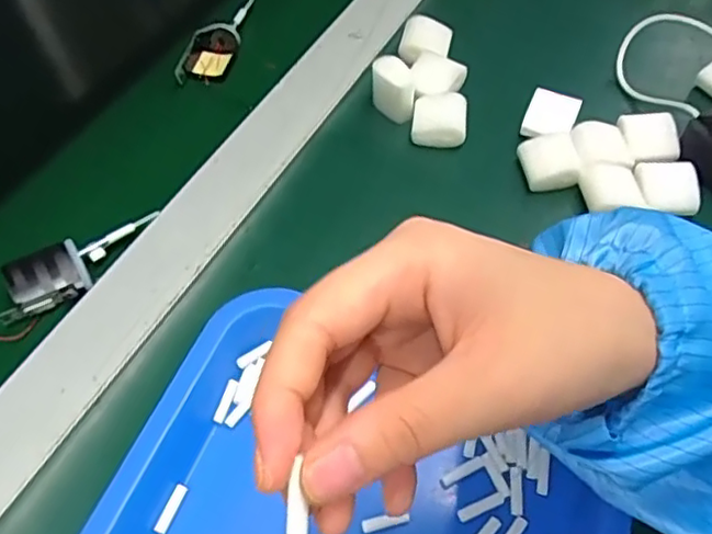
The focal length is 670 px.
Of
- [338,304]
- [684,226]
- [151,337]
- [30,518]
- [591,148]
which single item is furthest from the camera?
[591,148]

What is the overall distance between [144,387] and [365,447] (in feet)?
0.762

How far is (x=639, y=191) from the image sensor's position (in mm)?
418

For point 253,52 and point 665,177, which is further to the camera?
point 253,52

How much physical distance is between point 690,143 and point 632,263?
0.268 meters

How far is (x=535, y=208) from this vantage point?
435mm

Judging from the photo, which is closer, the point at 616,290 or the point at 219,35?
the point at 616,290

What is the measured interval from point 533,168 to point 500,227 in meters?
0.044

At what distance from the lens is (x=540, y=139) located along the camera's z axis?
442 mm

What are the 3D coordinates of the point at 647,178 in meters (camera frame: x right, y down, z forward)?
(0.187, -0.057, 0.421)

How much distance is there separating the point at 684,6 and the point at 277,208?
17.15 inches

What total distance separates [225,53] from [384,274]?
1.369 ft

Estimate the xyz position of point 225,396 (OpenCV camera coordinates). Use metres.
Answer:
(-0.068, 0.068, 0.358)

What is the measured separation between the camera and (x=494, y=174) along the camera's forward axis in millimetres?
448

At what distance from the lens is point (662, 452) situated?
203 millimetres

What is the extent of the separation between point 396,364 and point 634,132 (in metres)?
0.317

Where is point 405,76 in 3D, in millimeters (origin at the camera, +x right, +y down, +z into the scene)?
(35, -133, 468)

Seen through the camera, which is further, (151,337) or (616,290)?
(151,337)

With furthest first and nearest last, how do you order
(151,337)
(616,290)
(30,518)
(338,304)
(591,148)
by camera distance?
(591,148)
(151,337)
(30,518)
(616,290)
(338,304)

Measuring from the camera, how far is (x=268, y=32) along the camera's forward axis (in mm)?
550

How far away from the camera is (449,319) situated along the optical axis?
0.179 metres

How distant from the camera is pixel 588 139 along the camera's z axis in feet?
1.435

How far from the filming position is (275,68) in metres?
0.533
